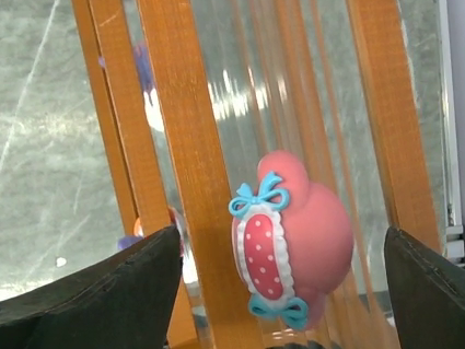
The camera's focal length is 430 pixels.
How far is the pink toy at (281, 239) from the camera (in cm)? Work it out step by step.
True size ≈ 4.6 cm
Edges: (229, 208), (344, 277)
Size in the image = √((344 − 229)² + (277 − 208)²) = 134 px
Distance = focal length × true size ÷ size in the image = 430 × 4.6 ÷ 134 = 14.8 cm
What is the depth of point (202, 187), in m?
0.168
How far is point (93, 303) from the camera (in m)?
0.087
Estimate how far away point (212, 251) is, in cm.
16.9
